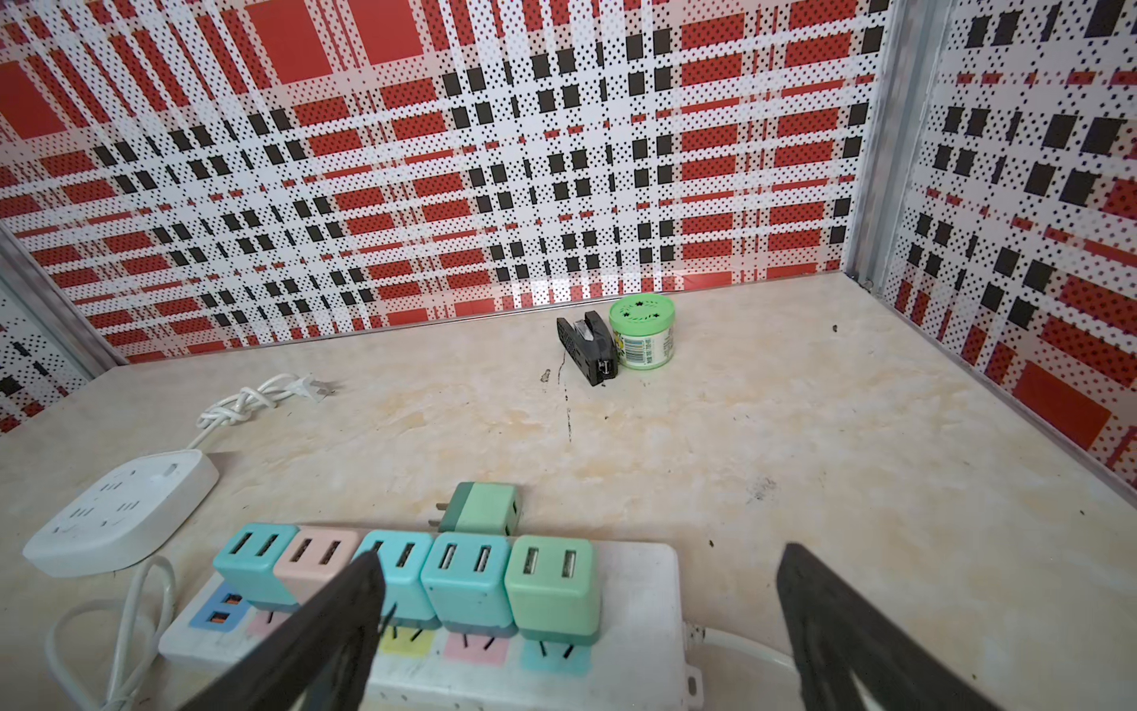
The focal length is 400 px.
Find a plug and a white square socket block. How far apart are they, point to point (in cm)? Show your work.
Plug: pixel (463, 569), depth ≈ 18.7 cm
White square socket block: pixel (124, 516), depth ≈ 31.7 cm
Gap in the image plane ≈ 31.0 cm
Depth gap = 31.7 − 18.7 = 13.0 cm
Straight-line distance = √(gap in the image plane² + depth gap²) = √(31.0² + 13.0²) = 33.6 cm
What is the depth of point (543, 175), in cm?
53.7
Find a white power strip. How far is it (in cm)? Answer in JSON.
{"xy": [440, 670], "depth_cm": 19.7}
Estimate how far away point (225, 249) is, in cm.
59.7
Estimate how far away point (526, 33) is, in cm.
45.2
